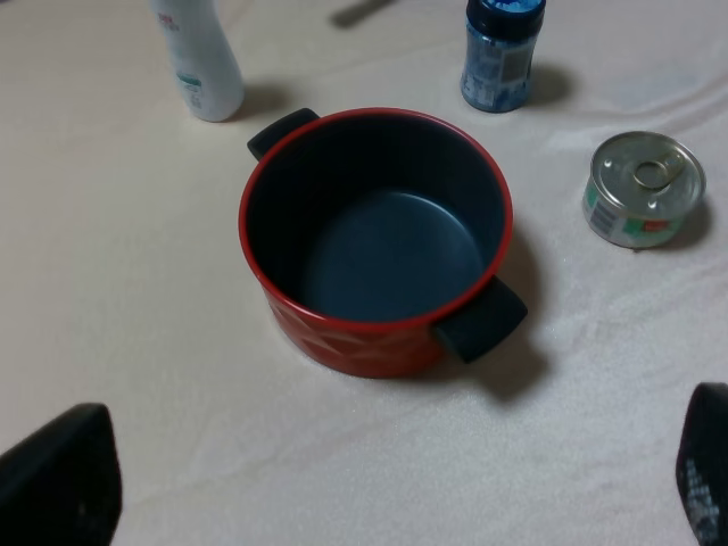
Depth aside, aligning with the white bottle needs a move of 4.2 inches left and 0.9 inches up.
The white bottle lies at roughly 17.8 inches from the camera.
